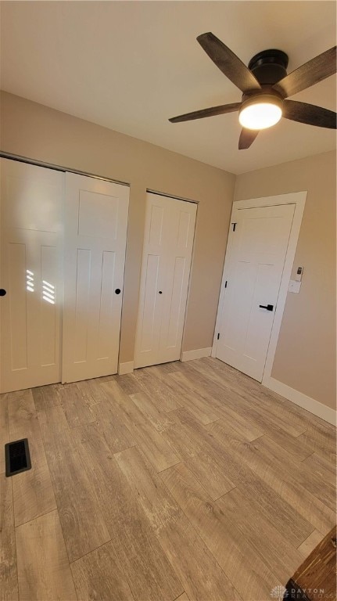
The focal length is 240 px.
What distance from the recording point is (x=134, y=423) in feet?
6.55

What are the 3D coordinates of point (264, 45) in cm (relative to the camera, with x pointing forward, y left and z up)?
(120, -48, 128)

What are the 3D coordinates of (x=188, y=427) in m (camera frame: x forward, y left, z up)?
(2.02, -0.16, -1.07)

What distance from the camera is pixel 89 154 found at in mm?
2135

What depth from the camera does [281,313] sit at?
2629mm

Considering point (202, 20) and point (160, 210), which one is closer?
point (202, 20)

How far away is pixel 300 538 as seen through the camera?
4.22ft

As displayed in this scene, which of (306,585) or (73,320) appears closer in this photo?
(306,585)

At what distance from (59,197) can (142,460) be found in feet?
7.24

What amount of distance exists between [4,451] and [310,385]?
105 inches

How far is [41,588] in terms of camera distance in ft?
3.28

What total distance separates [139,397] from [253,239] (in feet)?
7.24

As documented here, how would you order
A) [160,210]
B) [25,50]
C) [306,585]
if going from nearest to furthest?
1. [306,585]
2. [25,50]
3. [160,210]

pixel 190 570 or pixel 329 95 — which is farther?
pixel 329 95

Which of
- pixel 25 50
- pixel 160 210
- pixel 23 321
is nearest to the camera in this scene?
pixel 25 50

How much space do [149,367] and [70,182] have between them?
216cm

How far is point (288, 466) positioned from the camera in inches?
68.3

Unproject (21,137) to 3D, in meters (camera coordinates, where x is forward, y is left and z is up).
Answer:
(1.86, 1.15, 1.27)

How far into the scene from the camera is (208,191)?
114 inches

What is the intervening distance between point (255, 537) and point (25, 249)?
2497 mm

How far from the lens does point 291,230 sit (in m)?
2.52

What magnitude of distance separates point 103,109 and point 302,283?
2381 millimetres

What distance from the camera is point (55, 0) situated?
42.1 inches
